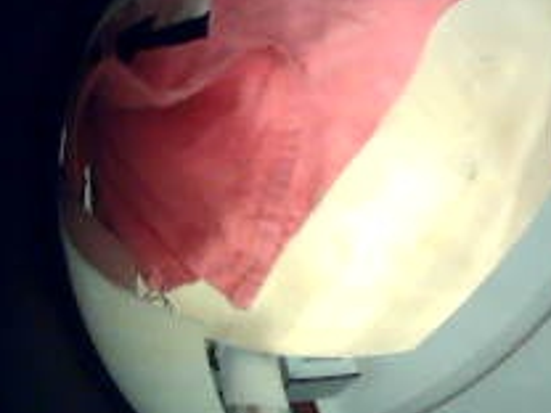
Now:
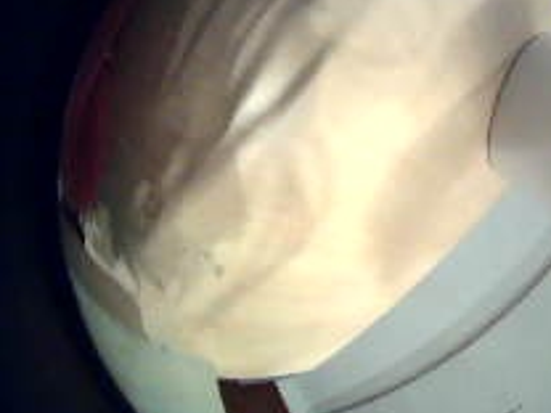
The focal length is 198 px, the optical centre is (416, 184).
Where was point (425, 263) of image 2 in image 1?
[525, 218]
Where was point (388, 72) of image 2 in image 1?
[539, 97]
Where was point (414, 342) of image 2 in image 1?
[478, 343]
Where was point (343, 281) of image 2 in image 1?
[499, 210]
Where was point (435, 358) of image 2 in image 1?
[499, 355]
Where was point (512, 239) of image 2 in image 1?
out of view
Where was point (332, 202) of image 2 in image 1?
[518, 147]
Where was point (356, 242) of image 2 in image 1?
[515, 177]
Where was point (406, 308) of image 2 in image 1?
[469, 310]
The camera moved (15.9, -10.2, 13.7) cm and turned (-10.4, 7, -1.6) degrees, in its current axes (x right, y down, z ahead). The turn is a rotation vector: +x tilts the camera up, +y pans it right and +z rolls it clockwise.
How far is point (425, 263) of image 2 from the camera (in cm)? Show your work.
Match in image 1: (525, 218)
Lens distortion: too large to triangulate
Depth ≈ 25.6 cm
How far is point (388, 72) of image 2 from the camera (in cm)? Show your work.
Match in image 1: (539, 97)
Lens distortion: too large to triangulate
Depth ≈ 8.9 cm
